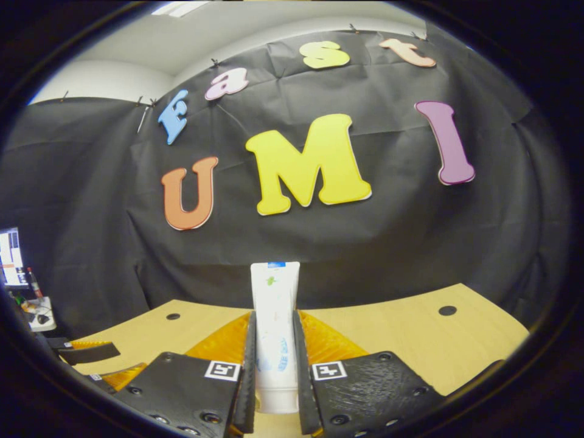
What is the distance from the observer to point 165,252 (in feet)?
2.441

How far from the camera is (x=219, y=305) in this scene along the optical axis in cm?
66.6

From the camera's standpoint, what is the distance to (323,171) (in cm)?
56.0

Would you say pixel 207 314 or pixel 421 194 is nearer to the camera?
pixel 421 194

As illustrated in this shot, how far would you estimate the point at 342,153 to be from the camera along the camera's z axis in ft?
1.762

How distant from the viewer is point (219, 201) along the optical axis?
0.677 meters

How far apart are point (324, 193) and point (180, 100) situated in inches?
40.20

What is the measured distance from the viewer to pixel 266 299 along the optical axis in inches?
4.88

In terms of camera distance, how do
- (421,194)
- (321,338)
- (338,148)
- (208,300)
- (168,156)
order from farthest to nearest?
(168,156), (208,300), (338,148), (421,194), (321,338)

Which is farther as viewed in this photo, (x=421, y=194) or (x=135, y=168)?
(x=135, y=168)

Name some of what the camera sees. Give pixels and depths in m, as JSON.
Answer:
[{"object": "toothpaste", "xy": [275, 316], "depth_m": 0.112}]

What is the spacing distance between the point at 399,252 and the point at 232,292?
22.88 inches

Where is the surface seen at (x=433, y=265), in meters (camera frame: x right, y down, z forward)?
(0.434, 0.155, 0.464)

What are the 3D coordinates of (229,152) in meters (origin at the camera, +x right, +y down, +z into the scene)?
(-0.234, -0.286, 0.676)

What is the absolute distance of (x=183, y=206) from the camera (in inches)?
28.97

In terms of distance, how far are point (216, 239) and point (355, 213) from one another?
48.6 centimetres

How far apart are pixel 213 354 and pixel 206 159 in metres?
0.797

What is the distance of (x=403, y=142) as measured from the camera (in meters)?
0.463
